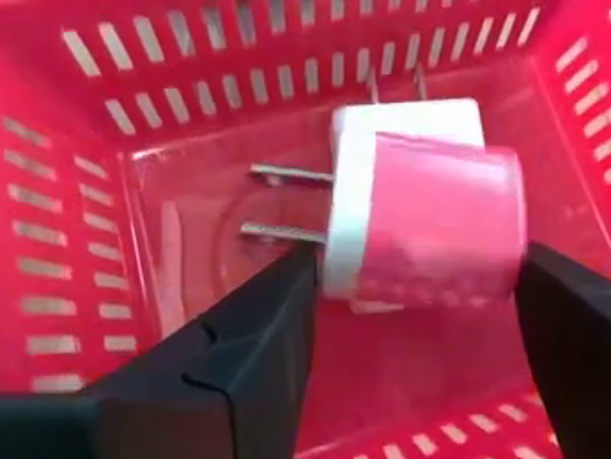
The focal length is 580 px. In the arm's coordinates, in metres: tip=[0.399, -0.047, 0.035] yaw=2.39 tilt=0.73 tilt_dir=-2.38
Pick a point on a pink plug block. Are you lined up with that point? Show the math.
Pink plug block: pixel (433, 224)
Going straight down, the gripper lands at: (427, 273)
Error right in the image ~ 0.000 m
Error up in the image ~ 0.008 m
Image right, in the arm's axes = (cos(yaw), sin(yaw)) = (cos(2.39), sin(2.39)) = (-0.731, 0.683)
Image up, in the arm's axes = (-sin(yaw), cos(yaw)) = (-0.683, -0.731)
Move = error right * image right + error up * image up = 0.000 * (-0.731, 0.683) + 0.008 * (-0.683, -0.731) = (-0.005, -0.006) m
Target = tip + move = (0.399, -0.047) + (-0.005, -0.006) = (0.394, -0.053) m
Length of the move = sqrt((-0.005)**2 + (-0.006)**2) = 0.008 m
Lined up (within 0.02 m)? 0.008 < 0.02, so yes
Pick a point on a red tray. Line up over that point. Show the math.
Red tray: pixel (41, 57)
Going straight down, the gripper lands at: (427, 273)
Error right in the image ~ -0.079 m
Error up in the image ~ 0.042 m
Image right, in the arm's axes = (cos(yaw), sin(yaw)) = (cos(2.39), sin(2.39)) = (-0.731, 0.683)
Image up, in the arm's axes = (-sin(yaw), cos(yaw)) = (-0.683, -0.731)
Move = error right * image right + error up * image up = -0.079 * (-0.731, 0.683) + 0.042 * (-0.683, -0.731) = (0.029, -0.085) m
Target = tip + move = (0.399, -0.047) + (0.029, -0.085) = (0.428, -0.132) m
Length of the move = sqrt(0.029**2 + (-0.085)**2) = 0.090 m
Lined up before the move (within 0.02 m)? 0.090 >= 0.02, so no
